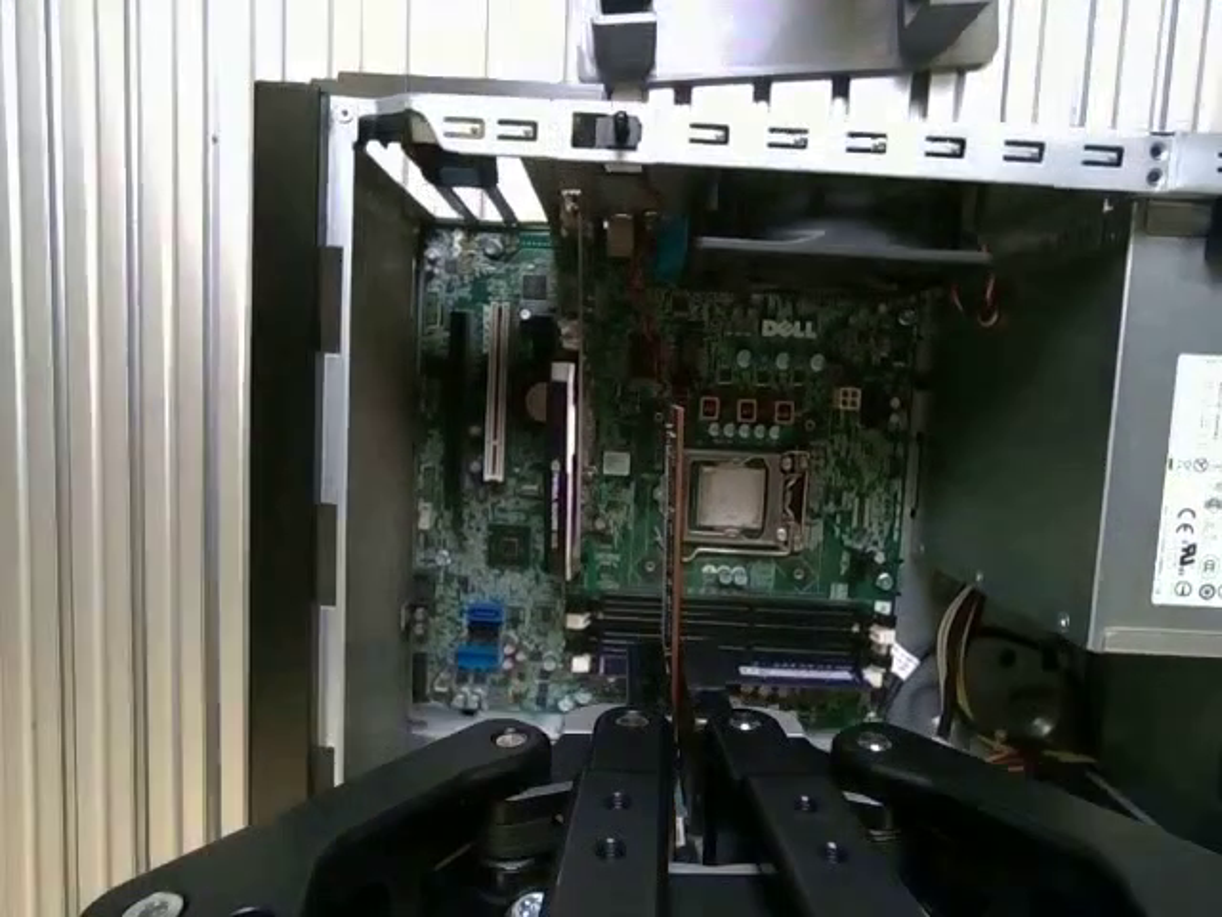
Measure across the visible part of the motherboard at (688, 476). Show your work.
Physical size ≈ 24.5 cm
Edge pixels: (415, 468), (903, 484)
Apparent size = √((903 - 415)² + (484 - 468)²) = 488 px
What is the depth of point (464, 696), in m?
0.39
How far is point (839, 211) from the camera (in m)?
0.23
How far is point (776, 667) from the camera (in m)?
0.37
